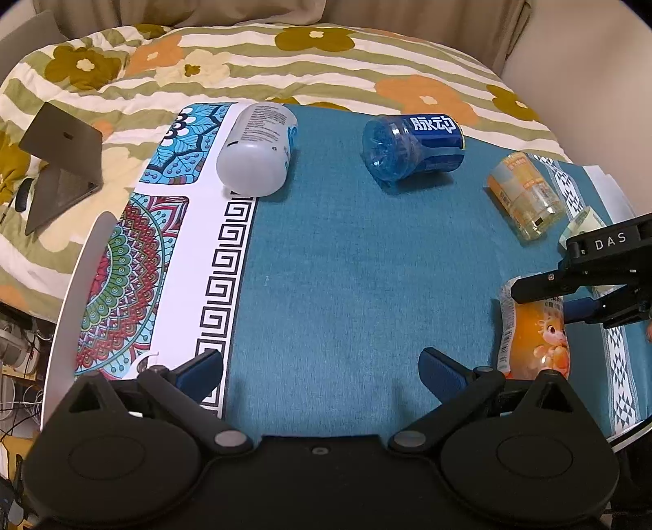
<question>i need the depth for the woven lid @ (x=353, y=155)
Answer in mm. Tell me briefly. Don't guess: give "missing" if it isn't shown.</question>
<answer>missing</answer>
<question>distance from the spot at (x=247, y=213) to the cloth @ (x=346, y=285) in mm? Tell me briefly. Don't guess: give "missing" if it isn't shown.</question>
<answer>103 millimeters or so.</answer>
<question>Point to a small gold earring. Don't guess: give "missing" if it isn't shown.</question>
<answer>missing</answer>
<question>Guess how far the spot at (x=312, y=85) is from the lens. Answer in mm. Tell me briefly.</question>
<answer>Maybe 602 millimeters.</answer>
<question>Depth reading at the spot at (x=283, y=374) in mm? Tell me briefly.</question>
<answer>I'd say 195 millimeters.</answer>
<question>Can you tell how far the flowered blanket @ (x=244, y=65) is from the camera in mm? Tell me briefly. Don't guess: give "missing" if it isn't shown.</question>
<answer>645 millimeters.</answer>
